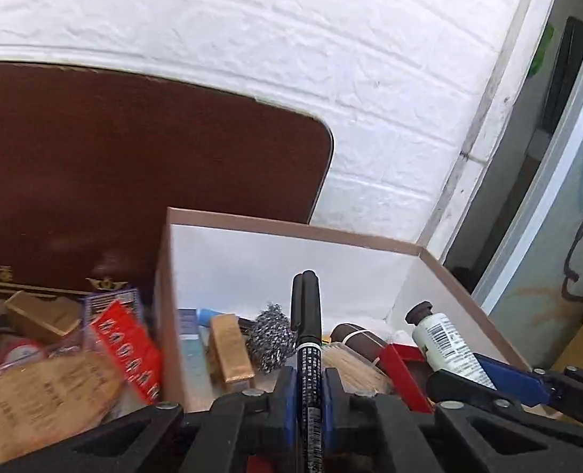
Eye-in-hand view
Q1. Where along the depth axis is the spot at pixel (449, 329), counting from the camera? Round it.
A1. 0.20 meters

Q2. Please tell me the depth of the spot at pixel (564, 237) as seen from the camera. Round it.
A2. 0.65 meters

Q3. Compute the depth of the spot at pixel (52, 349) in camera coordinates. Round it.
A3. 0.27 meters

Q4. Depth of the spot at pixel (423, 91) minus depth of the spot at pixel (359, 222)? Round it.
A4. -0.07 meters

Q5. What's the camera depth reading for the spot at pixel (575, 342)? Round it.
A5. 0.82 meters

